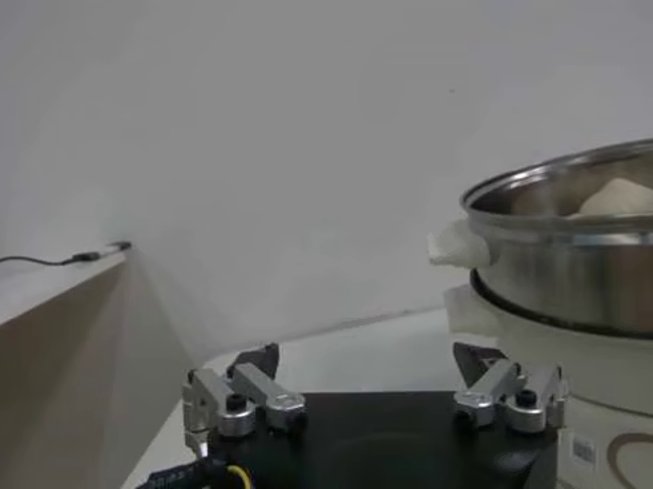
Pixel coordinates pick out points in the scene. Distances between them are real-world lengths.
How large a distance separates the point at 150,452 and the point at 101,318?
1.047 ft

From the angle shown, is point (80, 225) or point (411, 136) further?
point (80, 225)

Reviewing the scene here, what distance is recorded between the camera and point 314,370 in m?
0.611

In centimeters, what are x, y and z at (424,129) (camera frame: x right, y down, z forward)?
(14.6, -17.0, 64.1)

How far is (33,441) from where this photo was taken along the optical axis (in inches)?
33.28

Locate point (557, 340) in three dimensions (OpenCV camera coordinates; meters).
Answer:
(0.152, 0.063, 0.278)

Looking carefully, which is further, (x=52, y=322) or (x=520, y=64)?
(x=52, y=322)

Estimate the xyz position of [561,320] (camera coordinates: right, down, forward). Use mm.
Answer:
(151, 49, 272)

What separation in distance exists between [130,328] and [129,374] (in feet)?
0.294

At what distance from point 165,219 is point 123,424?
1.336ft

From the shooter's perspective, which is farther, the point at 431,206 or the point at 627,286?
the point at 431,206

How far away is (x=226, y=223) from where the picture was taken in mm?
705

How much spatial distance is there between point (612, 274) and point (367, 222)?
0.460 meters

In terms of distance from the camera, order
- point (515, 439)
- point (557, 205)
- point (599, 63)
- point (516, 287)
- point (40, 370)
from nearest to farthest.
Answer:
1. point (515, 439)
2. point (516, 287)
3. point (557, 205)
4. point (599, 63)
5. point (40, 370)

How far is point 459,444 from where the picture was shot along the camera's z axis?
13.8 cm

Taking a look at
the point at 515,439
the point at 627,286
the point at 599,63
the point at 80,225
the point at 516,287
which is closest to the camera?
the point at 515,439

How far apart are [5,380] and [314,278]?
23.92 inches

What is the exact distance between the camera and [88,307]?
0.763 m

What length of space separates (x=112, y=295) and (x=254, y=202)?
300 millimetres

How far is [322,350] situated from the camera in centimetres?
66.4

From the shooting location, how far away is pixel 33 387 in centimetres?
81.3

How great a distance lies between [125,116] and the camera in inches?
26.66

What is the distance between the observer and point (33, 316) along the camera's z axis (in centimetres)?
77.2
